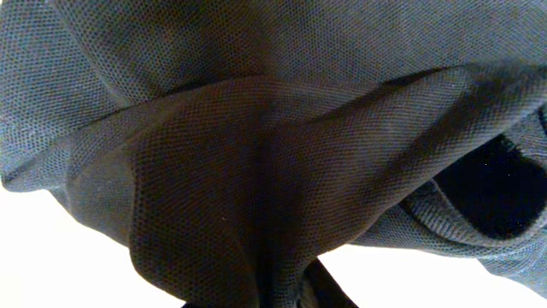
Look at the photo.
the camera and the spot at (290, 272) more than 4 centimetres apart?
Yep

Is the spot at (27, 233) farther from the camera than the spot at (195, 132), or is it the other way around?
The spot at (27, 233)

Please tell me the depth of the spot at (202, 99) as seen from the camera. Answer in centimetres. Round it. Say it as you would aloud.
Seven centimetres

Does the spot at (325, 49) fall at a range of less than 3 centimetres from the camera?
Nope

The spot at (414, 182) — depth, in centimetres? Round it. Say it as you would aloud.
Eight centimetres

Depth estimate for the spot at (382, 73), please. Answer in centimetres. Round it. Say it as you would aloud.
Eight centimetres

